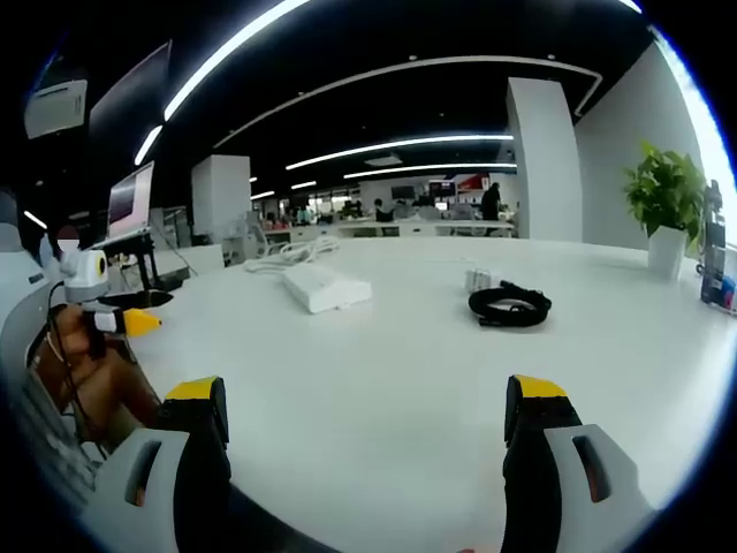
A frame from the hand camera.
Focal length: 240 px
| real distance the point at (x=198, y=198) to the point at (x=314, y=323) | 546.9 cm |
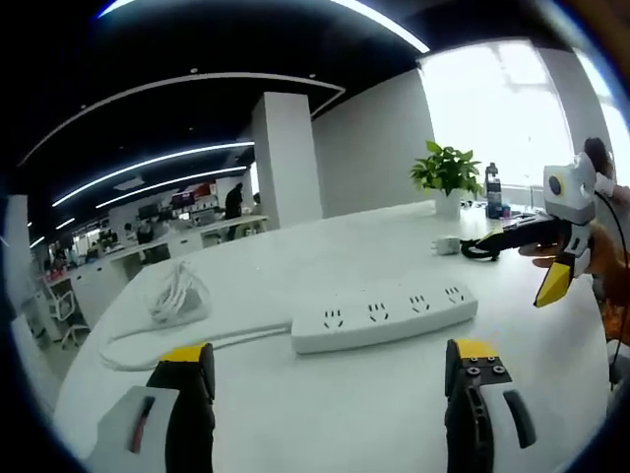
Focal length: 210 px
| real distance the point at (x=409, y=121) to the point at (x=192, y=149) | 427.8 cm |
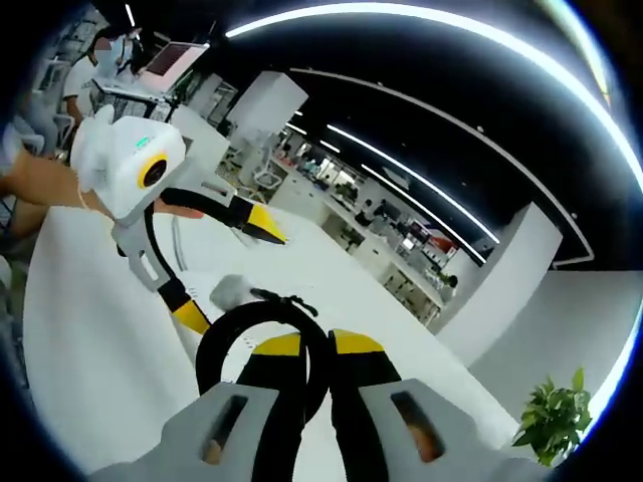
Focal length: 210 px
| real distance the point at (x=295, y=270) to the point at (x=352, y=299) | 21.1 cm |
